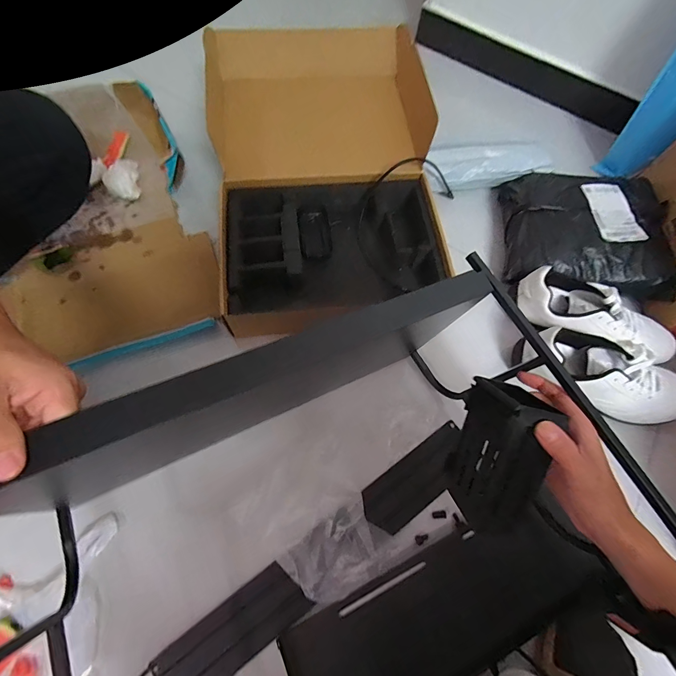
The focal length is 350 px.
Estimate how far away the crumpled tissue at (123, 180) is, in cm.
66.8
